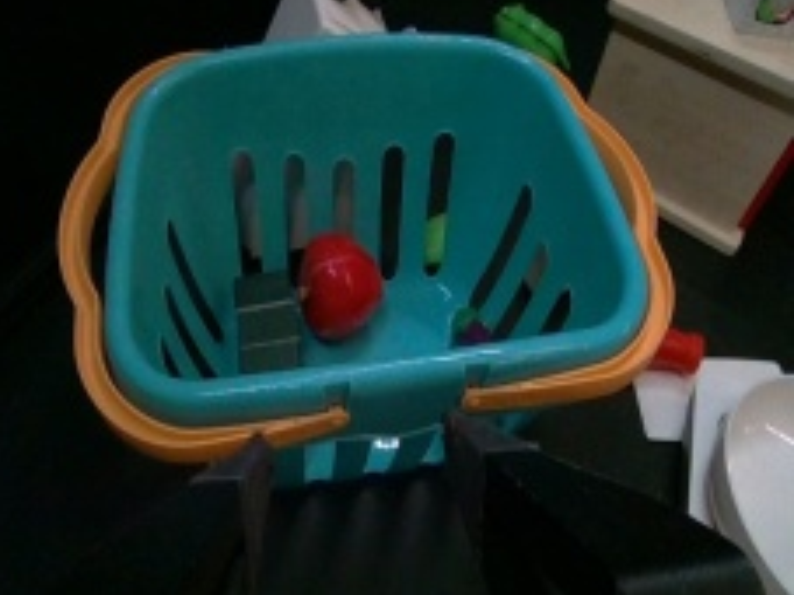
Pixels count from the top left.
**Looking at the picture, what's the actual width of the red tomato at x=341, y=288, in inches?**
2.1 in

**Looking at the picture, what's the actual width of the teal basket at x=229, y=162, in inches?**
9.3 in

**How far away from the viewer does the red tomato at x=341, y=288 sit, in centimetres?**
34.9 cm

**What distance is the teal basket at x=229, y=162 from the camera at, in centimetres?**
33.3 cm

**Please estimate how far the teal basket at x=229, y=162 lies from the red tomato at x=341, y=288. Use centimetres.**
9.0 cm

